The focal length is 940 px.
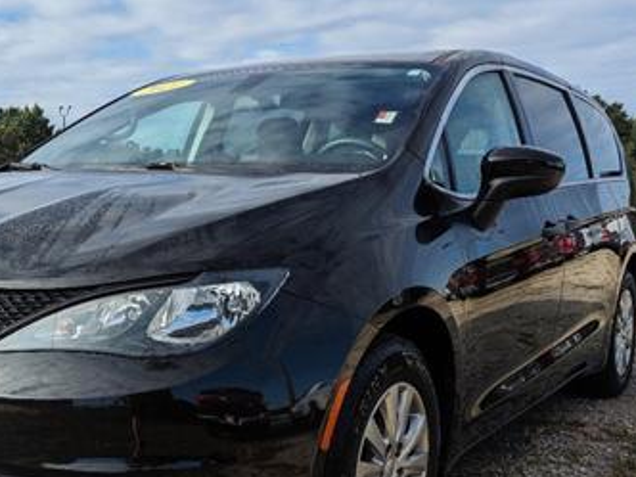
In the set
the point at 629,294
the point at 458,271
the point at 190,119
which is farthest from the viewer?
the point at 629,294

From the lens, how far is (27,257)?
2.22 m

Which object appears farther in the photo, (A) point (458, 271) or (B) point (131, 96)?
(B) point (131, 96)

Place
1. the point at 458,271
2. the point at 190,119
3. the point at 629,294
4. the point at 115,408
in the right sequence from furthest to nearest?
the point at 629,294
the point at 190,119
the point at 458,271
the point at 115,408

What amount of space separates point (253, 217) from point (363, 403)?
0.55 metres

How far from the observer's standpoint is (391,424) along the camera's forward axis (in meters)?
2.59

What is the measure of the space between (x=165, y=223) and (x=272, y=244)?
0.95 ft

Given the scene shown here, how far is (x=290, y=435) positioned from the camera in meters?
2.14

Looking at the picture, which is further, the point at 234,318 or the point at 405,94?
the point at 405,94

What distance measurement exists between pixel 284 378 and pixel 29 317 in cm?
60

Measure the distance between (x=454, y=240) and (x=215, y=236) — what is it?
101 cm

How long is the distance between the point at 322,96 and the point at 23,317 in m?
1.67

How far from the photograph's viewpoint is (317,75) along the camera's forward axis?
365cm

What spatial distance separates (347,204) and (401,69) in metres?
1.12

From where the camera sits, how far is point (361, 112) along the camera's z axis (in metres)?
3.27

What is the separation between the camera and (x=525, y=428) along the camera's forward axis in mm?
4615

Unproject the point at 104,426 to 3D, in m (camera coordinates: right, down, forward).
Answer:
(-0.46, 0.41, 1.98)

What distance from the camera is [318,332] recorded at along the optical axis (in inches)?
88.3

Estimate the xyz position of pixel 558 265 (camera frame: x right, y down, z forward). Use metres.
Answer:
(0.98, 0.12, 4.02)

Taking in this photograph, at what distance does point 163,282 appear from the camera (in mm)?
2133

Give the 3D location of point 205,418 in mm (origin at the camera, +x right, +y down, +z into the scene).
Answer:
(-245, 396, 2026)

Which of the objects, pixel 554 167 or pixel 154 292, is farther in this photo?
pixel 554 167

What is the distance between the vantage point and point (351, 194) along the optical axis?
2.62m
